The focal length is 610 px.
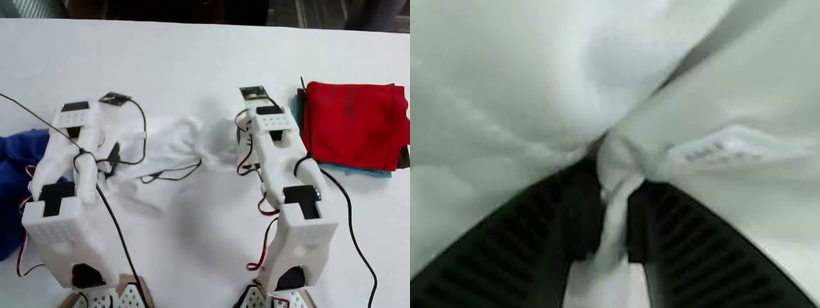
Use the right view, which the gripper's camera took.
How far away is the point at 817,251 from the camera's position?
183 millimetres

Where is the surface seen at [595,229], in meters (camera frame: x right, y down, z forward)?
(-0.005, 0.019, 0.161)

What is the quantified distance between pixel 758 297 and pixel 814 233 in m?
0.069

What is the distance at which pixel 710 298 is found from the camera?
11.8 centimetres

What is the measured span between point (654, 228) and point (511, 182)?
4.1 centimetres

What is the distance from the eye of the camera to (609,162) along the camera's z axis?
16.0 cm

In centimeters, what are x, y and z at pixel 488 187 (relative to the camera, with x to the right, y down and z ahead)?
(-3.2, 0.8, 15.8)

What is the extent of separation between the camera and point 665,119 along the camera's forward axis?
154mm

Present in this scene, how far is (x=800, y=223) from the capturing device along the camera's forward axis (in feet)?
0.580

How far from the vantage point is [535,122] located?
0.145 meters

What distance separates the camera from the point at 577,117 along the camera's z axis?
0.145 metres

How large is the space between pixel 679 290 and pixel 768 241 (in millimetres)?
65

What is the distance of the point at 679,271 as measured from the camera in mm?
126

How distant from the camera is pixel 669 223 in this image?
140 mm

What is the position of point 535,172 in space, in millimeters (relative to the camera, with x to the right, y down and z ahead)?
(-20, 5, 158)
